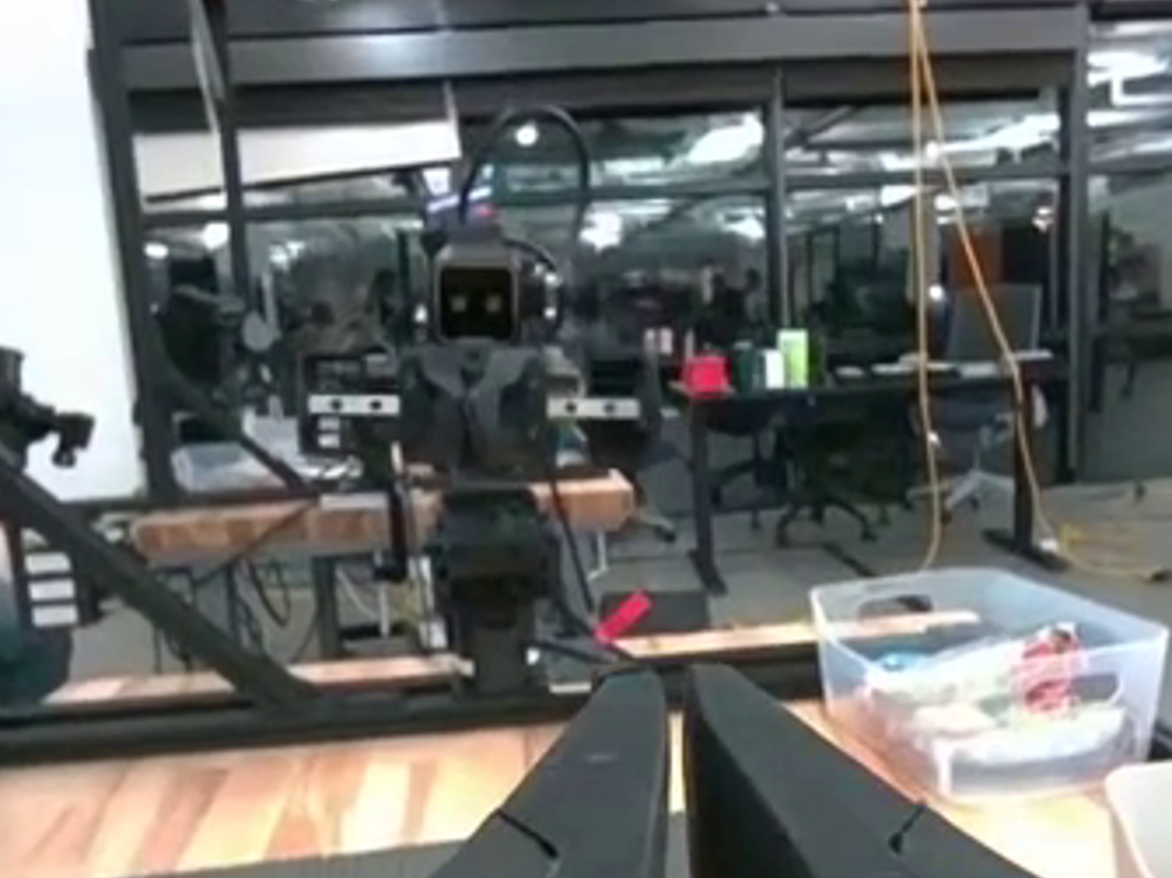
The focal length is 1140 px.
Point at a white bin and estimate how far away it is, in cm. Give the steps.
Location: (928, 676)
Edge pixels: (823, 682), (1159, 682)
Apparent span = 1159 - 823 = 336 px
Real span: about 19.9 cm
Distance from the camera = focal length * real span / apparent span = 1140 * 19.9 / 336 = 67.5 cm
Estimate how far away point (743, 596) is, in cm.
439.3
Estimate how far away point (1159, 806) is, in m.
0.447
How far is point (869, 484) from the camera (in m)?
5.301
